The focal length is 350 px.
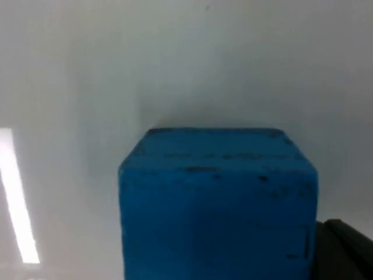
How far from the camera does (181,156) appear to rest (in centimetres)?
9.9

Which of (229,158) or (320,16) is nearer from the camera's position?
(229,158)

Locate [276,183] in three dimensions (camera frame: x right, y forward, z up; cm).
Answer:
(2.2, 8.7, -0.8)

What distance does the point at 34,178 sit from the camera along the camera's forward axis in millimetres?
149

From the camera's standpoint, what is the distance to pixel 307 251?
90 mm

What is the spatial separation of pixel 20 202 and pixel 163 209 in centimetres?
8.9

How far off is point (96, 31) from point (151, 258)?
8.3 centimetres

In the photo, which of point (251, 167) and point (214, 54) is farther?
point (214, 54)

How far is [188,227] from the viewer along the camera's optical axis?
0.092 metres

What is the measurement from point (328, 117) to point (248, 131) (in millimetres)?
29

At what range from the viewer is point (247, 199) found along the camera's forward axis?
8.8cm

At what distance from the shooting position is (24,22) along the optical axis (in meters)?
0.131

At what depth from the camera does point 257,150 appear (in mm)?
104

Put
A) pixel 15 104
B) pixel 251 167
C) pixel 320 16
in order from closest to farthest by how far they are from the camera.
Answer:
pixel 251 167 < pixel 320 16 < pixel 15 104

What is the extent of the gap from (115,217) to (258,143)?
7.1 cm

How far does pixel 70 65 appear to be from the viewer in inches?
5.26

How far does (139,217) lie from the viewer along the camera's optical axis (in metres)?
0.093

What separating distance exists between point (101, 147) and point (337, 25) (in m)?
0.096

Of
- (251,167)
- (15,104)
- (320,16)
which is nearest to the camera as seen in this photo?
(251,167)

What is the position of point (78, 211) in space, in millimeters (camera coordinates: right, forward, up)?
(-45, 150, -26)

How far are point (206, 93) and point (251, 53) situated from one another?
0.021m

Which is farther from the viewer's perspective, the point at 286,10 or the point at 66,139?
the point at 66,139

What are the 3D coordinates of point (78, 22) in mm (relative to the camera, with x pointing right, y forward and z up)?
(-39, 129, 46)
